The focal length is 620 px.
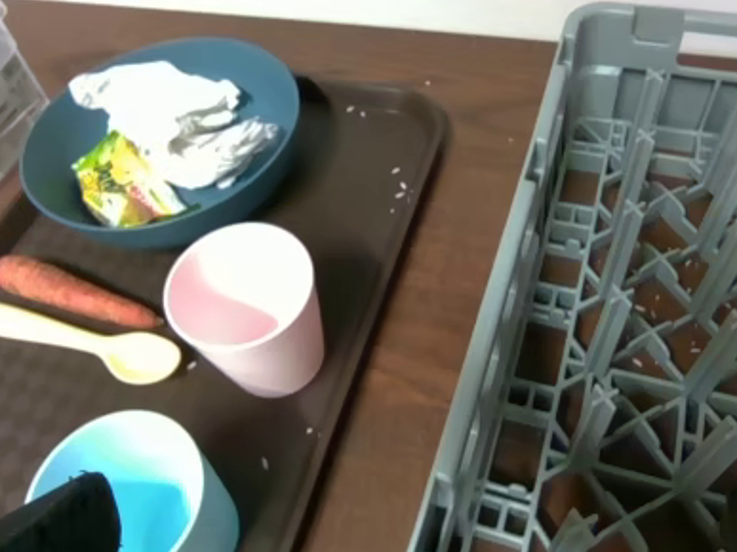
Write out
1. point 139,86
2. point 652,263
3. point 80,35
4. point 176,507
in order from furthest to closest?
point 80,35 → point 139,86 → point 652,263 → point 176,507

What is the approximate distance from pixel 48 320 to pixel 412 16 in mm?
384

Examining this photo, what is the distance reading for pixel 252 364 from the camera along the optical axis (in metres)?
0.317

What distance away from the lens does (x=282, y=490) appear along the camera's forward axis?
13.24 inches

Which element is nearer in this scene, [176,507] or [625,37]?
[176,507]

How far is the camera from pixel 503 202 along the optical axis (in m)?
0.434

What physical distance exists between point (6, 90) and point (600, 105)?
1.491ft

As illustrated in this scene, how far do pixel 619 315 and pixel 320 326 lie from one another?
0.165m

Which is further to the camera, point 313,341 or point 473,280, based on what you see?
point 473,280

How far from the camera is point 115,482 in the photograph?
1.019 feet

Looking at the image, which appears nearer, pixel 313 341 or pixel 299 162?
pixel 313 341

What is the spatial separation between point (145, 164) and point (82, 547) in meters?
0.425

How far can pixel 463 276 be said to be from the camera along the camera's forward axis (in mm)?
403

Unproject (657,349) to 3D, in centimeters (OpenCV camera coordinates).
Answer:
(16.1, 4.1, 33.2)

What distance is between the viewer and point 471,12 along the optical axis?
0.530 meters

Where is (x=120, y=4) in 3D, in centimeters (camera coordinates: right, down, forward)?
(-25.0, -27.5, 65.0)

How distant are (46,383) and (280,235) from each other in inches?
7.64

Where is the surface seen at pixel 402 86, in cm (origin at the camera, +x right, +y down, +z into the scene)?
(2.9, -15.8, 51.9)

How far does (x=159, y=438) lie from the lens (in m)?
0.289

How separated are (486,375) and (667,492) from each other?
0.123 m

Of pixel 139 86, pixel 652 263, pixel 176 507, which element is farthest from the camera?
pixel 139 86

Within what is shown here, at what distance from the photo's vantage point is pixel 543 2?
19.79 inches

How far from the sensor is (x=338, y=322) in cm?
39.3
